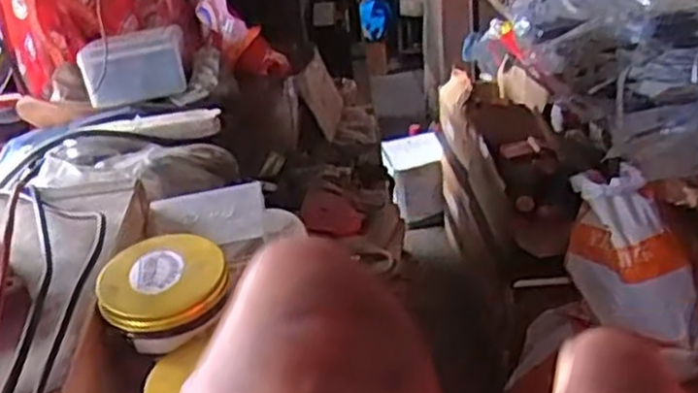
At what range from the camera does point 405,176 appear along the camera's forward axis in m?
2.62

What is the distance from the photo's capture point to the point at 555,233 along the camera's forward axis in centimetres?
160.9

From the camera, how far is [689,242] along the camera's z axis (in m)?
1.23

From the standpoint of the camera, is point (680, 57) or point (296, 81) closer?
point (296, 81)

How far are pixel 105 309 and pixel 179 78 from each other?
49.5 cm

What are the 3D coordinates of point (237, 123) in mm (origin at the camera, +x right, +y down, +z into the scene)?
(-139, -91, 955)

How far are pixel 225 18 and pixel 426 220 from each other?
169.3cm

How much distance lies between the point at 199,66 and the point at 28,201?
374 mm

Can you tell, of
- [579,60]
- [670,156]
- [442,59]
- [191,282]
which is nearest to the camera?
[191,282]

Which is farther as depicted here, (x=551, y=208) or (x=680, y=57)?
(x=551, y=208)

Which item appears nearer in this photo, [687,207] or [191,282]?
[191,282]

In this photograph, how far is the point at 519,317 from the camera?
5.036ft

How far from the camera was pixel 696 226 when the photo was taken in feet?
3.99

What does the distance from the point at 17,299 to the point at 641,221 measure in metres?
1.01

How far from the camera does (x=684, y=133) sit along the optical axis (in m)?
1.15

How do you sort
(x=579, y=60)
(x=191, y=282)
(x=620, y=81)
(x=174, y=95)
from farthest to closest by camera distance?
(x=579, y=60), (x=620, y=81), (x=174, y=95), (x=191, y=282)

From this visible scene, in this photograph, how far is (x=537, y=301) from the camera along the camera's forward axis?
1.54 m

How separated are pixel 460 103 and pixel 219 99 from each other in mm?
1326

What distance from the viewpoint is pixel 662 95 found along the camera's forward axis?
51.21 inches

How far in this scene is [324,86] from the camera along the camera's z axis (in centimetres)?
108.8

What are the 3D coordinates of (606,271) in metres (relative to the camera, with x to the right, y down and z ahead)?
(0.437, 0.127, 1.308)

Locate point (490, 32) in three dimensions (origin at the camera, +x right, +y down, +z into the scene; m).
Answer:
(0.466, -0.539, 2.525)

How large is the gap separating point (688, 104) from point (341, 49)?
22.76 inches
